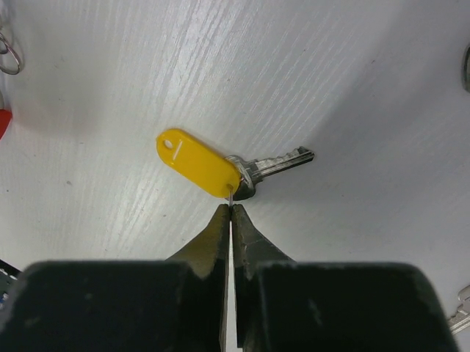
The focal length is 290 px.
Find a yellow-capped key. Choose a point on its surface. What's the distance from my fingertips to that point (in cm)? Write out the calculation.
Where the fingertips would meet: at (231, 209), depth ~ 14.9 cm
Yellow-capped key: at (180, 150), depth ~ 14.8 cm
Forward = object depth - fingertip depth = 14.8 - 14.9 = -0.1 cm
Right of the fingertips ~ -2.6 cm
Down from the fingertips ~ -3.0 cm
Total distance = sqrt(forward**2 + right**2 + down**2) = sqrt((-0.1)**2 + (-2.6)**2 + (-3.0)**2) = 4.0 cm
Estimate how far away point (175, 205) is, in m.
0.171
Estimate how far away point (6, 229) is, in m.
0.243
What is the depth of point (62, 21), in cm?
13.3
